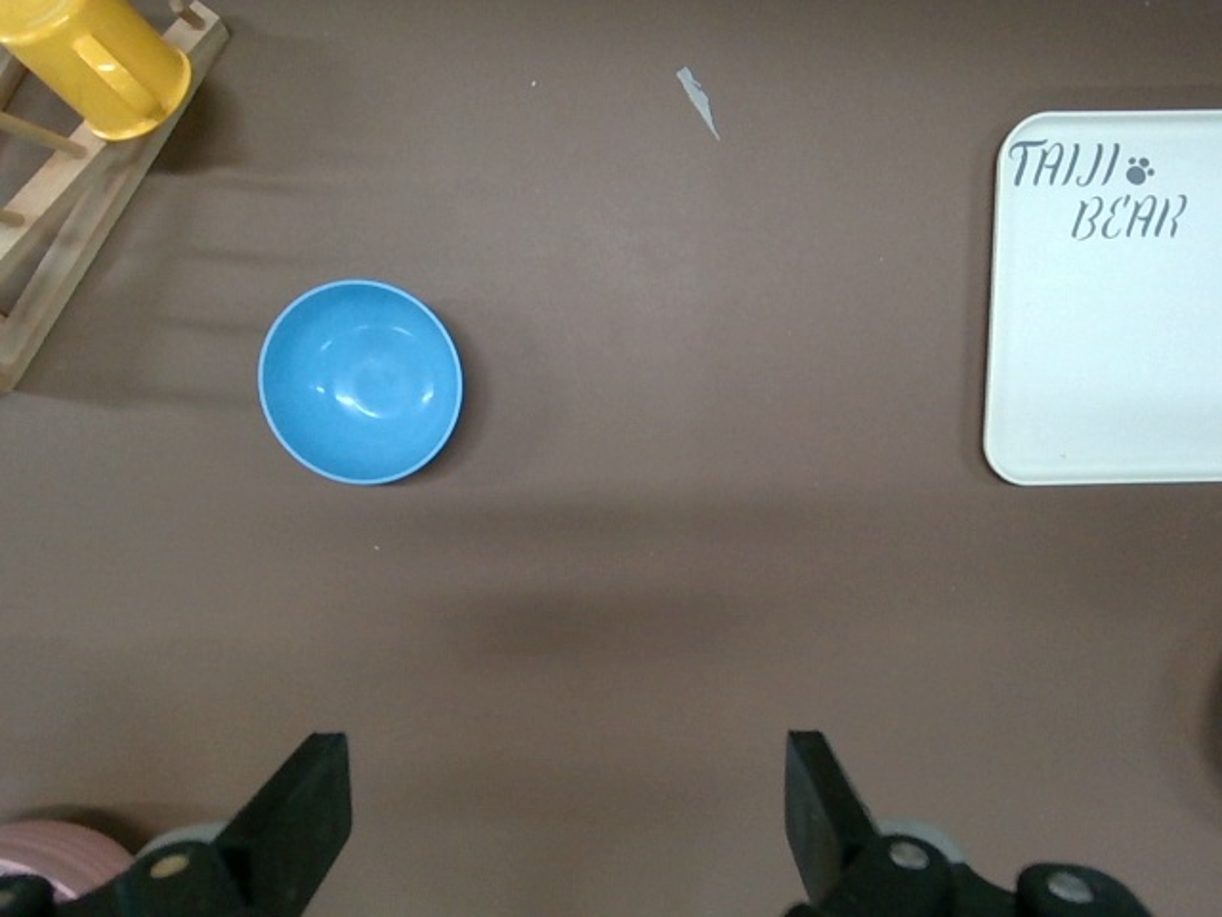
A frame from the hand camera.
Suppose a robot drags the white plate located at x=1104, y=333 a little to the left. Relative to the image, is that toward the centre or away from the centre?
Toward the centre

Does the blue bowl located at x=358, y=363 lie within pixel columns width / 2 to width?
No

